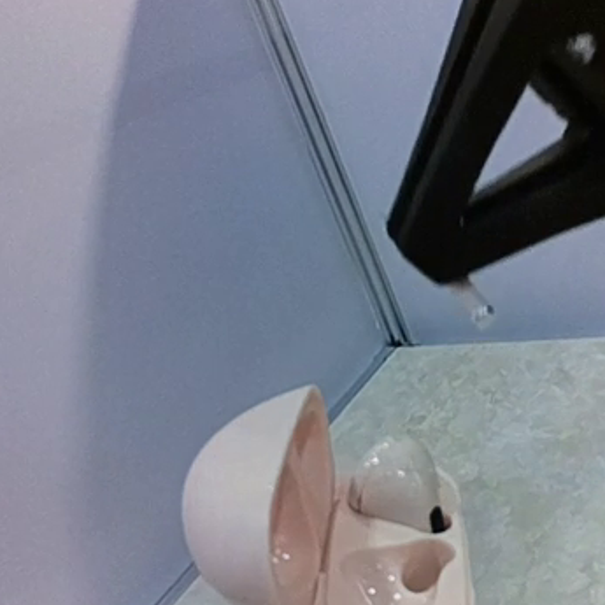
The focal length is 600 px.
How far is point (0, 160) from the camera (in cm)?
49.7
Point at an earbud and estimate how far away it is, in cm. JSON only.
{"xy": [397, 484], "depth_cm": 8.7}
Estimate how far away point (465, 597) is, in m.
0.07
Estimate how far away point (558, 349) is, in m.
0.78
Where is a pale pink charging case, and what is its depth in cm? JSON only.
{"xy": [279, 542], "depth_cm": 6.9}
